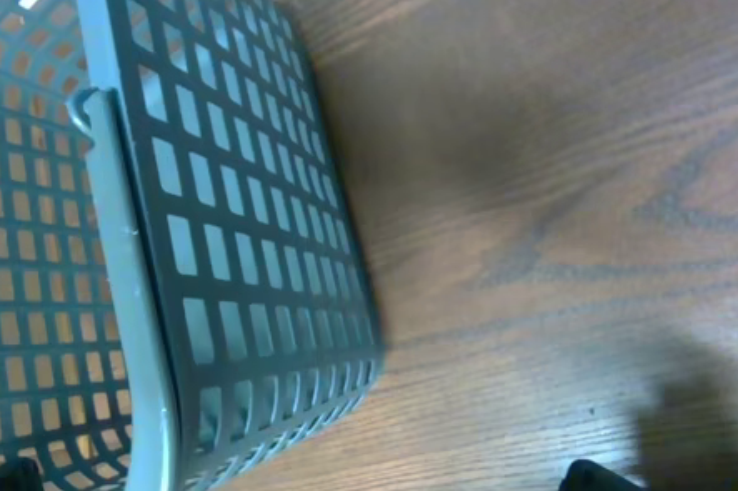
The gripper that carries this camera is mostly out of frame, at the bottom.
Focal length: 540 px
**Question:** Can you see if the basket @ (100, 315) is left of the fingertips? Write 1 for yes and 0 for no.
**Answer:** 1

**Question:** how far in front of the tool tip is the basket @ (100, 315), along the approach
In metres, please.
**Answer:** 0.310 m

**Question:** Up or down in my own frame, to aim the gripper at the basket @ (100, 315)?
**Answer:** down

